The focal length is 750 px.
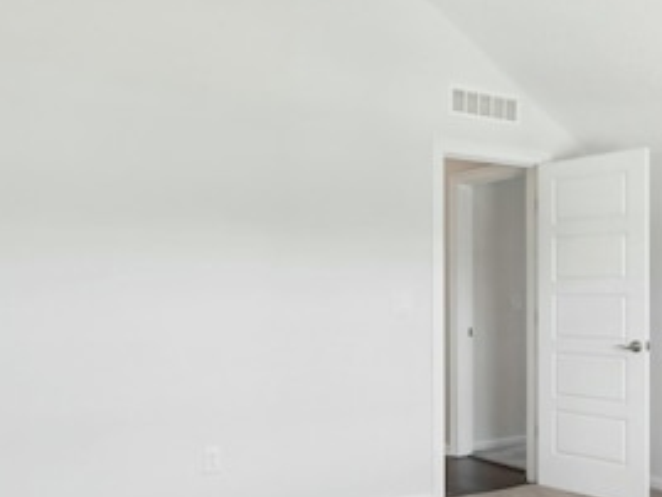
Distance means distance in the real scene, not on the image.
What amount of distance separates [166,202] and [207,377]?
2.78ft

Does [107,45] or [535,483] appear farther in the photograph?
[535,483]

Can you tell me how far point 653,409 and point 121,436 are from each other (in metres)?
3.09

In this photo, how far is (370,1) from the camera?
4262mm

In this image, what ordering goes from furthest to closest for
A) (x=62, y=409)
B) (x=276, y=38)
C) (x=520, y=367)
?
(x=520, y=367) > (x=276, y=38) > (x=62, y=409)

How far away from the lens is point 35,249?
3414mm

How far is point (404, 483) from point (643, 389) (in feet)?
4.77

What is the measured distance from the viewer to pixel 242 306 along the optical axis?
3.81 meters

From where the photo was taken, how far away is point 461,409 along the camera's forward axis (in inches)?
222

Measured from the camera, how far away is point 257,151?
154 inches

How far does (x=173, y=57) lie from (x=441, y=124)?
1.53 meters

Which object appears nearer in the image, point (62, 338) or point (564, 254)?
point (62, 338)

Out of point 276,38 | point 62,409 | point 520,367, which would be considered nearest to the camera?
point 62,409

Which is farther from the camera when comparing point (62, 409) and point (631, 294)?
point (631, 294)

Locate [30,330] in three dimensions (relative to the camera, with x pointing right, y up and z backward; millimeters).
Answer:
(-1255, -365, -3377)

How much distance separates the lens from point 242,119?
3.89 m

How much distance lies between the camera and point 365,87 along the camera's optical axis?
13.9 feet

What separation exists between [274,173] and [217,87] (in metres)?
0.48

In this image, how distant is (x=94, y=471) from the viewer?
3.44m

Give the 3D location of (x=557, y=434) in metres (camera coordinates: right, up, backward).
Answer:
(1.42, -1.16, -4.49)

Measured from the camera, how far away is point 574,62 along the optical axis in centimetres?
418

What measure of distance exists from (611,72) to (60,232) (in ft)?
9.61

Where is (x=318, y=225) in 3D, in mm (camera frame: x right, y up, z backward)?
(-48, 111, -4032)
